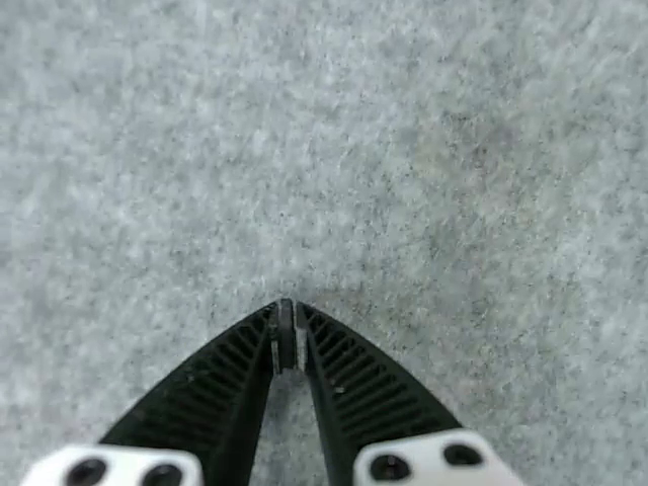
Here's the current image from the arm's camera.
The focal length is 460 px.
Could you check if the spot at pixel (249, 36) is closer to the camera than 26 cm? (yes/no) Yes.
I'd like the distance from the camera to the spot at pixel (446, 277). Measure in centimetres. Its depth is about 13.3 cm.
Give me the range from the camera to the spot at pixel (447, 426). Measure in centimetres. Depth: 8.3 cm.
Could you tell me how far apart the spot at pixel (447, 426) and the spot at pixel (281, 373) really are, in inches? 2.0 in
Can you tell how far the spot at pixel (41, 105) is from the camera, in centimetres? Approximately 11.7 cm.
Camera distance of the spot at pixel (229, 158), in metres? Around 0.126 m.
